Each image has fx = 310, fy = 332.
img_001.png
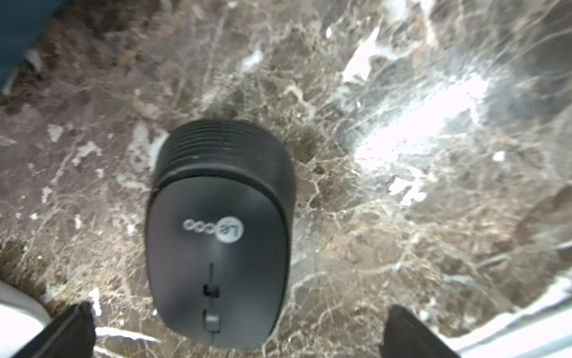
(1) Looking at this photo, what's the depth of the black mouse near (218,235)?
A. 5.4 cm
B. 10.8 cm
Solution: B. 10.8 cm
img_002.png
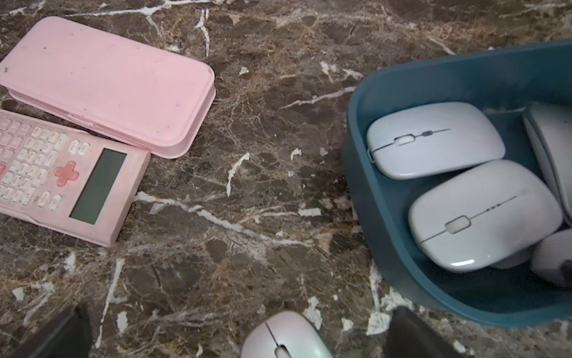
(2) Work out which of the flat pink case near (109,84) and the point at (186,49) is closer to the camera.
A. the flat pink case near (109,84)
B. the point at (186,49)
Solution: A. the flat pink case near (109,84)
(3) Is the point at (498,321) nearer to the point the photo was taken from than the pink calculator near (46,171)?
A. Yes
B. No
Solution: A. Yes
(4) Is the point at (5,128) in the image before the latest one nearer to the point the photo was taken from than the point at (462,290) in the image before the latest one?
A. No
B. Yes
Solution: B. Yes
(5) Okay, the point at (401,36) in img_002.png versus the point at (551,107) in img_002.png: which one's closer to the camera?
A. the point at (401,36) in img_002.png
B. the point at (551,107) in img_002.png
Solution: B. the point at (551,107) in img_002.png
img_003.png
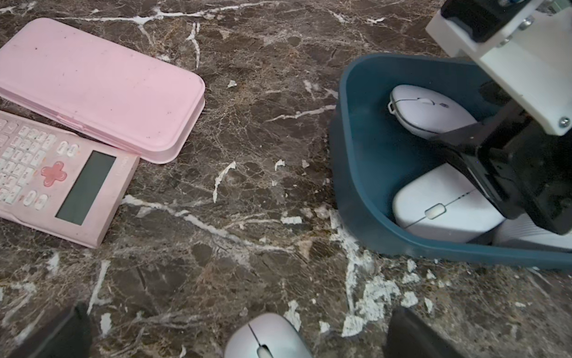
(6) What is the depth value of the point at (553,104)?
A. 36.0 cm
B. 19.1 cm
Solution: B. 19.1 cm
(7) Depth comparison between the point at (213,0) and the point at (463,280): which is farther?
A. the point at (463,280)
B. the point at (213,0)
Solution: B. the point at (213,0)
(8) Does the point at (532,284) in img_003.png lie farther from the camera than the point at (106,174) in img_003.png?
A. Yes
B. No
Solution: A. Yes
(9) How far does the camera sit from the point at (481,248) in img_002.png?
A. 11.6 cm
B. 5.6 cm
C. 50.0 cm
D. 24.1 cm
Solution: D. 24.1 cm
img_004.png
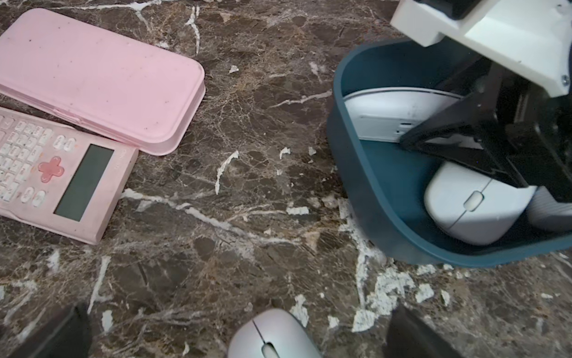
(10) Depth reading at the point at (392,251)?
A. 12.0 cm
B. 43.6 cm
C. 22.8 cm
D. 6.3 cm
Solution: C. 22.8 cm
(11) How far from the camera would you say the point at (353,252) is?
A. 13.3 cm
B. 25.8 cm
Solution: B. 25.8 cm
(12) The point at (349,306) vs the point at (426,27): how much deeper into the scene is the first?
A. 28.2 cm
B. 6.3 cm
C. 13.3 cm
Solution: B. 6.3 cm
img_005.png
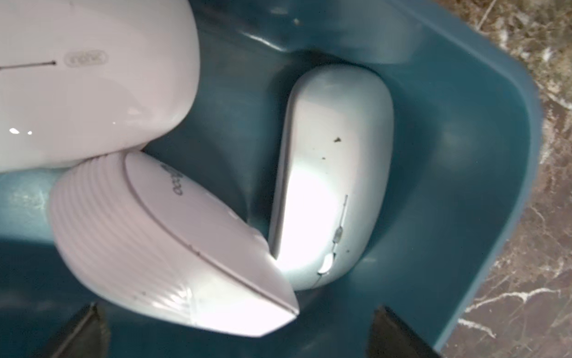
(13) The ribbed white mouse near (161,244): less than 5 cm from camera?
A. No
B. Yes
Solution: A. No
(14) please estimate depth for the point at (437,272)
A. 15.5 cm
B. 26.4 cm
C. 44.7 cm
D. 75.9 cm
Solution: A. 15.5 cm
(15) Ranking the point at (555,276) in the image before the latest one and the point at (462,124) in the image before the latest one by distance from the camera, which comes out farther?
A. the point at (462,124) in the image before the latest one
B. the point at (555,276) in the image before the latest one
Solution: B. the point at (555,276) in the image before the latest one
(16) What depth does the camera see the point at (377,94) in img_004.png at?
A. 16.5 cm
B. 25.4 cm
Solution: B. 25.4 cm
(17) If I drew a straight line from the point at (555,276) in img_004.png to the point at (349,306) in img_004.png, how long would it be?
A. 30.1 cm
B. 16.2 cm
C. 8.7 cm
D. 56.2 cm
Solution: B. 16.2 cm
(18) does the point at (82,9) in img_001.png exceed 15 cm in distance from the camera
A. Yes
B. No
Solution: B. No
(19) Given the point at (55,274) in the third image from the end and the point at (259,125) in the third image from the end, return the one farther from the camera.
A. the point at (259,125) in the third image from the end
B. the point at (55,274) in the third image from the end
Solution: A. the point at (259,125) in the third image from the end
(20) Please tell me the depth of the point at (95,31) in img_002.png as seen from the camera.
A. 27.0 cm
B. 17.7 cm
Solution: A. 27.0 cm
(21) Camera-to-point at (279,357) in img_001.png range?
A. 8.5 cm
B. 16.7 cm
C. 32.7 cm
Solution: B. 16.7 cm
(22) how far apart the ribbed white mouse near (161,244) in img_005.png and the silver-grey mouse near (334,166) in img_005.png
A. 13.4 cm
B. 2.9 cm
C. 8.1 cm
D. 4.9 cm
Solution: C. 8.1 cm
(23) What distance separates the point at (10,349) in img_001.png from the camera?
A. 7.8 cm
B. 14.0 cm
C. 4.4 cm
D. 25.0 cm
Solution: B. 14.0 cm
